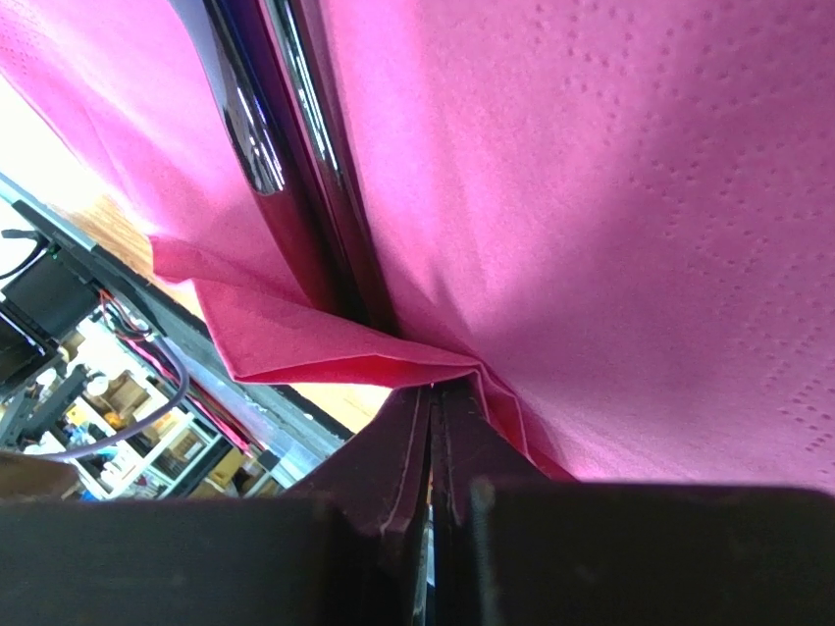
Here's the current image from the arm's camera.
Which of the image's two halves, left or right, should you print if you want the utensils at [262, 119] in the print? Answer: Left.
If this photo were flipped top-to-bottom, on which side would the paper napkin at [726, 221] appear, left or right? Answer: Right.
